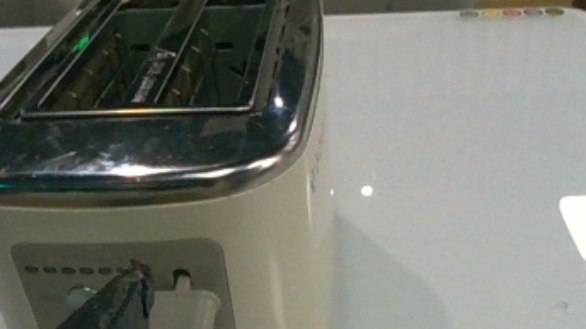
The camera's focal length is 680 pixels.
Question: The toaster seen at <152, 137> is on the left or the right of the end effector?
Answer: Hmm, left.

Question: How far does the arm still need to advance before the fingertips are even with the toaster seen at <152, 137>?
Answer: Looks like 15.5 cm.

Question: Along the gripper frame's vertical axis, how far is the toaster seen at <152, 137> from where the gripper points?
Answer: Move the gripper 7.2 cm down.

